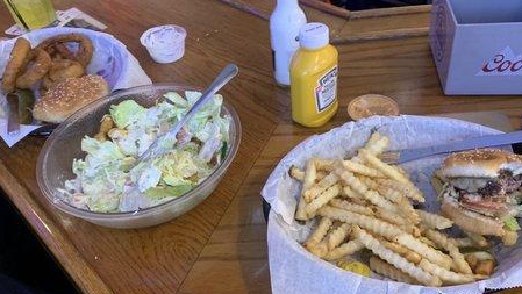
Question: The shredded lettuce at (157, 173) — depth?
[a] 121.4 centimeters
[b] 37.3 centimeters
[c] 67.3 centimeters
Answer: c

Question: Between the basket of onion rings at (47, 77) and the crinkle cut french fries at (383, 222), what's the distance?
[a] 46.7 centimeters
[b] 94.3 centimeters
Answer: a

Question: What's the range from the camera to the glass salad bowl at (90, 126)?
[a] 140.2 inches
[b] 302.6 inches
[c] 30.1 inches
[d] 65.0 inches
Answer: c

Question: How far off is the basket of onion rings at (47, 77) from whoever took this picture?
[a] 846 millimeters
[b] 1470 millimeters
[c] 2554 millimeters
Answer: a

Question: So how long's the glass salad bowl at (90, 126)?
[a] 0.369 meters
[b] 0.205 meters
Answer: b

